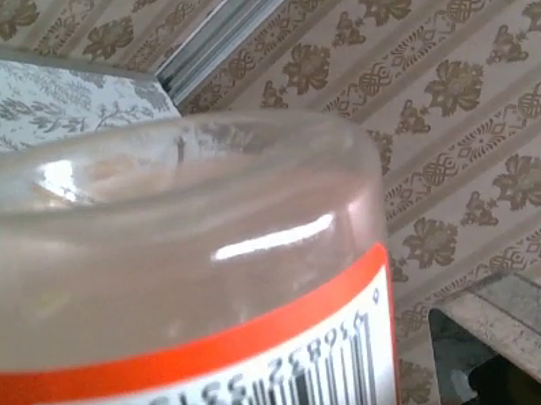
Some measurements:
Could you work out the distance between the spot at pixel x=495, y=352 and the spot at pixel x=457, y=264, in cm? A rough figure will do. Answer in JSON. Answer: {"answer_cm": 57}
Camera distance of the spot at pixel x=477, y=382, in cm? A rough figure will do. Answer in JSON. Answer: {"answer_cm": 12}
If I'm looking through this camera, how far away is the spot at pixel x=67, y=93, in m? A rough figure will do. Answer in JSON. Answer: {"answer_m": 0.56}
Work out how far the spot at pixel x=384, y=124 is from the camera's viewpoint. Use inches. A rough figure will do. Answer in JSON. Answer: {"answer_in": 26}
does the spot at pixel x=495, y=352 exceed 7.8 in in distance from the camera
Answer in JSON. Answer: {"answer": false}
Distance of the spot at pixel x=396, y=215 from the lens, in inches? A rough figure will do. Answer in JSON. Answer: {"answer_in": 27}
